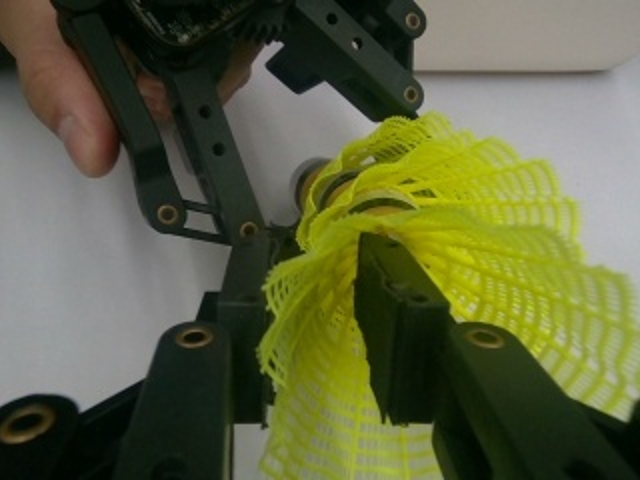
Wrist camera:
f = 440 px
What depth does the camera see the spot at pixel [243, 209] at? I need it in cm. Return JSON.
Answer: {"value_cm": 11.9}
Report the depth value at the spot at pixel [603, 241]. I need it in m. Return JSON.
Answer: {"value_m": 0.235}
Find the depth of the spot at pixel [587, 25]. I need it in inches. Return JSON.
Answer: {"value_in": 10.3}
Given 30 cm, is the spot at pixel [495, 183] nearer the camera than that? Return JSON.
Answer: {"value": true}
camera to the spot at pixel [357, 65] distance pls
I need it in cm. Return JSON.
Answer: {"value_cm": 13.1}
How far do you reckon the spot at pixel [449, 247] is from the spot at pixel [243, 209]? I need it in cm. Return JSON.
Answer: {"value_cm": 6.0}
